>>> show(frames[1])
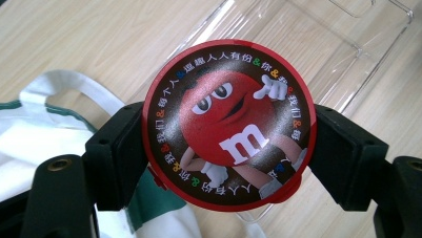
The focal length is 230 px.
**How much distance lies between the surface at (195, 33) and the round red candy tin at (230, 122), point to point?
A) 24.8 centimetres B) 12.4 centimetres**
A

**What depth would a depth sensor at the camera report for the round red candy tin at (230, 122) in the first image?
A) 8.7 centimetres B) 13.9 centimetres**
A

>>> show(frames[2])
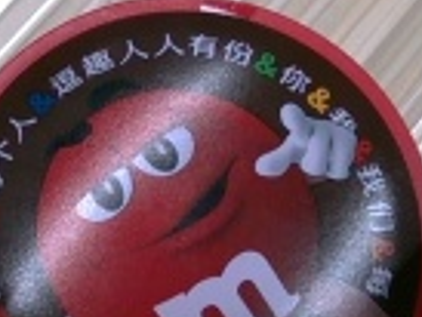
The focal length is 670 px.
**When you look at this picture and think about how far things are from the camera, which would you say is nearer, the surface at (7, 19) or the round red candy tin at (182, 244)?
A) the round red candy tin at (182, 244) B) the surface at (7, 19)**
A

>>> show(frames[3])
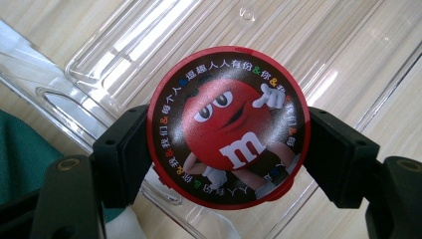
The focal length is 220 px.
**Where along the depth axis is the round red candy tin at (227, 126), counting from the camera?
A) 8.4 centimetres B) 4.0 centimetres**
A

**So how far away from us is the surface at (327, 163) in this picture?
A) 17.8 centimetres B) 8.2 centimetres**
B

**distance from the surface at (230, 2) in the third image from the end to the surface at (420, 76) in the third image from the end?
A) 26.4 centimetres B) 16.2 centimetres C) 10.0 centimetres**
A

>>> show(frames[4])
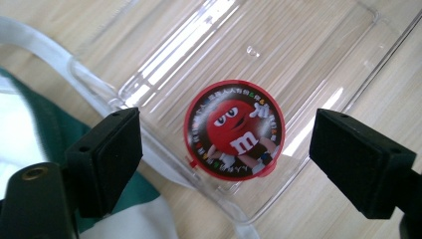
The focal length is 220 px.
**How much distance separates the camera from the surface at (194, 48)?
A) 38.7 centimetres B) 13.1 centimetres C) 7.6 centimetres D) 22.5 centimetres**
D

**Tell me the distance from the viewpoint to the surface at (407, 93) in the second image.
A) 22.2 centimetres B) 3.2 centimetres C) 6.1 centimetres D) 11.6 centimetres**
A

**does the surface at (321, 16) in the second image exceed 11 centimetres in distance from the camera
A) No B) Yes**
B

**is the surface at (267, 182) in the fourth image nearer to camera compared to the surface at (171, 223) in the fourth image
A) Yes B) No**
B

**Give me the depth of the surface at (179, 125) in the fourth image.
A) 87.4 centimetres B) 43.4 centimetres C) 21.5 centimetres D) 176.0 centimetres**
C

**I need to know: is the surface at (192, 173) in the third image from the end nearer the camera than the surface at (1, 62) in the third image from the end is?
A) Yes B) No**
A

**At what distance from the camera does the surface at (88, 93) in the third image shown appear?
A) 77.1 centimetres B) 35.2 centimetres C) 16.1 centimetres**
C

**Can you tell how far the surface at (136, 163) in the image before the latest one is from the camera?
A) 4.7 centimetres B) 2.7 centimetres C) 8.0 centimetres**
C

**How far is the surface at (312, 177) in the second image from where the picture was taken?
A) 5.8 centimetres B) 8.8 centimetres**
B

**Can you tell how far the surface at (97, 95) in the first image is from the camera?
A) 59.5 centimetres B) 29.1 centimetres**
B

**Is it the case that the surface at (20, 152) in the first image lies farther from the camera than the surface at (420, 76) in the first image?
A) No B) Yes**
A

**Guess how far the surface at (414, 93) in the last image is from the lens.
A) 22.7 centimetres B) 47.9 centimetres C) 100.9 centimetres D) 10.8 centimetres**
A

